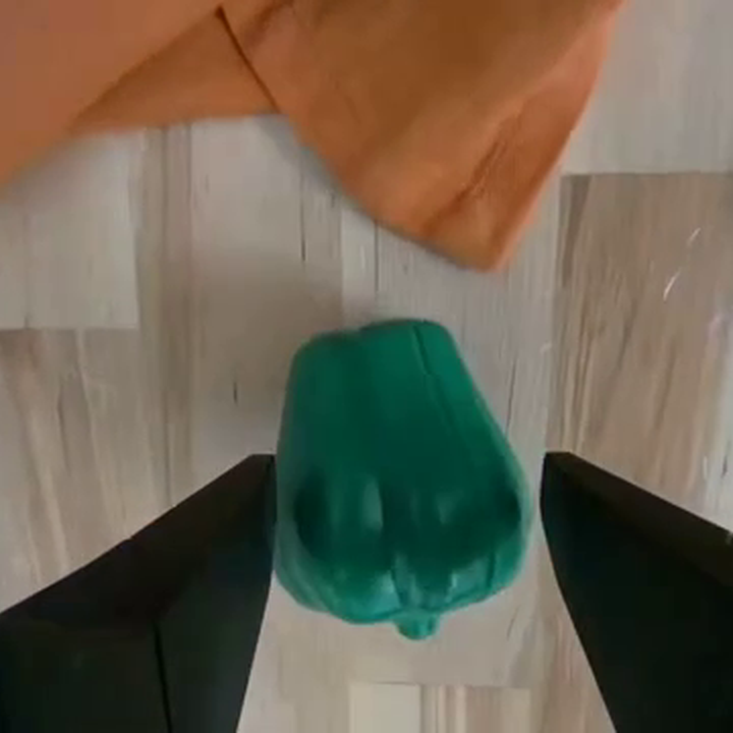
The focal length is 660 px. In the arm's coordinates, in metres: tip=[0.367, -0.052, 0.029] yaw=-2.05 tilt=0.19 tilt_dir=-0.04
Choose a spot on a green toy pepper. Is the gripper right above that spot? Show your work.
Green toy pepper: pixel (400, 495)
Where the gripper would land: (418, 478)
Error right in the picture: about -0.003 m
Error up in the picture: about 0.000 m
Picture right, in the arm's axes = (cos(yaw), sin(yaw)) = (cos(-2.05), sin(-2.05)) = (-0.461, -0.887)
Picture up, in the arm's axes = (-sin(yaw), cos(yaw)) = (0.887, -0.461)
Move = error right * picture right + error up * picture up = -0.003 * (-0.461, -0.887) + 0.000 * (0.887, -0.461) = (0.001, 0.003) m
Goal = tip + move = (0.367, -0.052) + (0.001, 0.003) = (0.368, -0.049) m
Length of the move = sqrt(0.001^2 + 0.003^2) = 0.003 m
Lined up (within 0.02 m)? 0.003 < 0.02, so yes
